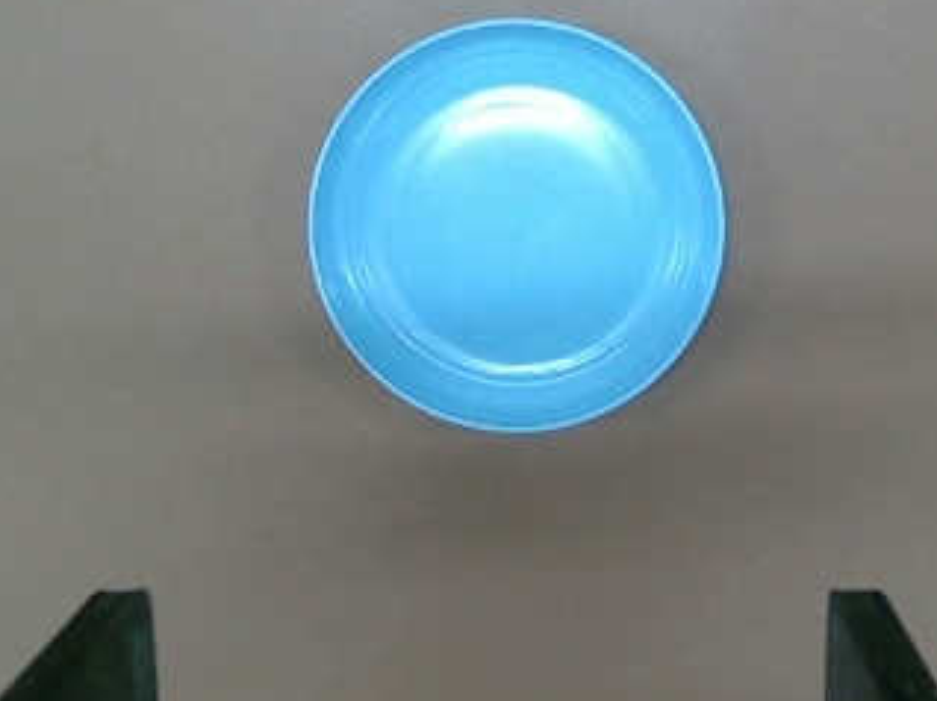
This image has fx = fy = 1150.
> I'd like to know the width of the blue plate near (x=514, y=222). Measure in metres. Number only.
0.199
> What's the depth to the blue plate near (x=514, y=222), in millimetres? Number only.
561
